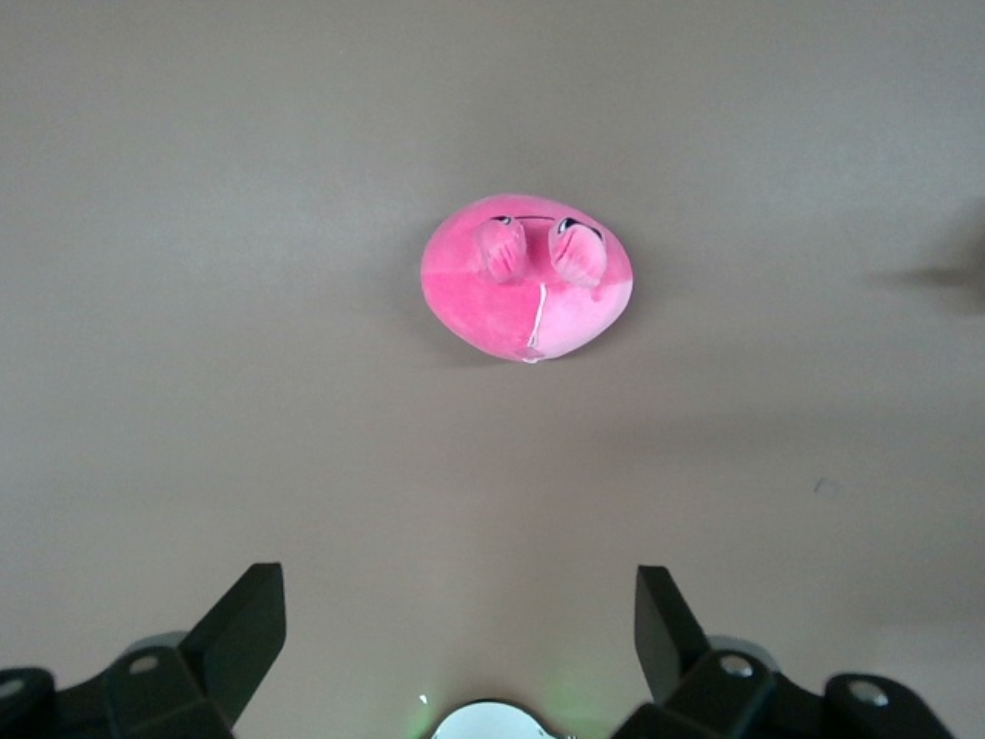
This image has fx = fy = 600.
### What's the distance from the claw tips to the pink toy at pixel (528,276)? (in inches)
About 14.3 inches

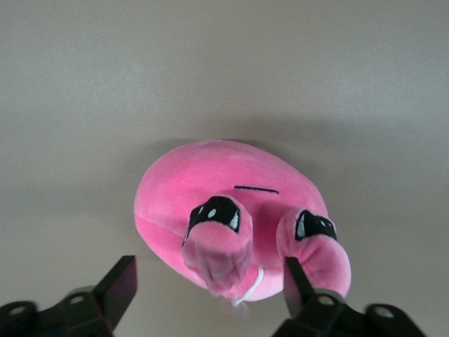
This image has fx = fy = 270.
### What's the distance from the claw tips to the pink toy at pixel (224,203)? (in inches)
About 1.8 inches

